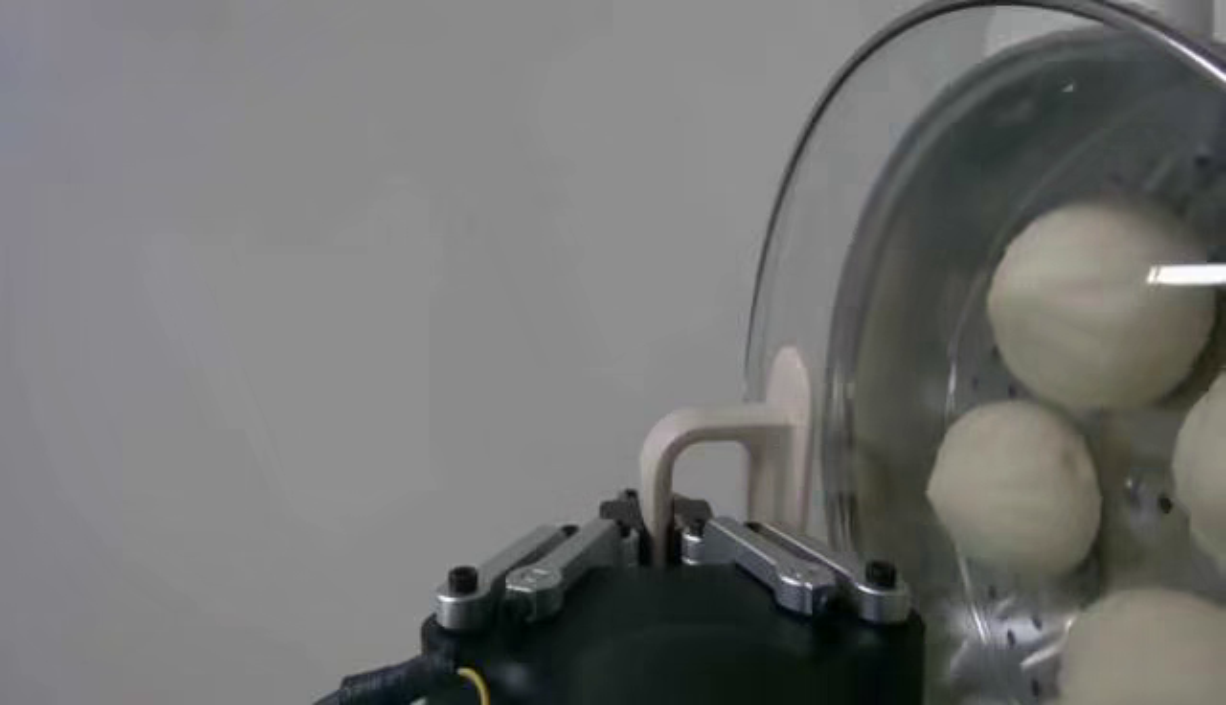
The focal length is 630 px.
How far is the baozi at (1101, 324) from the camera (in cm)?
23.4
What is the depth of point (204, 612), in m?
0.537
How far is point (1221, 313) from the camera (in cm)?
21.6
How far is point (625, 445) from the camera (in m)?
0.529
